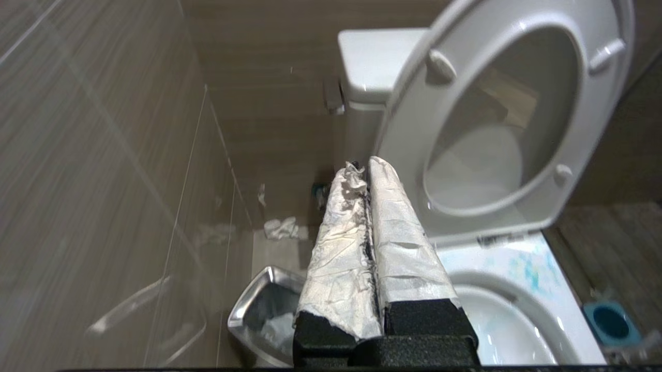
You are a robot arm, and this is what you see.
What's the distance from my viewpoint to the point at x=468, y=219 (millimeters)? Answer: ~697 millimeters
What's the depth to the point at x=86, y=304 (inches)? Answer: ~12.1 inches
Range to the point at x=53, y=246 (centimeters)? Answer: ~27.6 centimeters
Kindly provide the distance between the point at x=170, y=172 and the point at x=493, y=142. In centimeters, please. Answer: ~53.7 centimeters
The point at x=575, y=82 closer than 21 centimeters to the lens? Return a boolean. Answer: false
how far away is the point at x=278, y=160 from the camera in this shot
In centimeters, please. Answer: ~104.3 centimeters
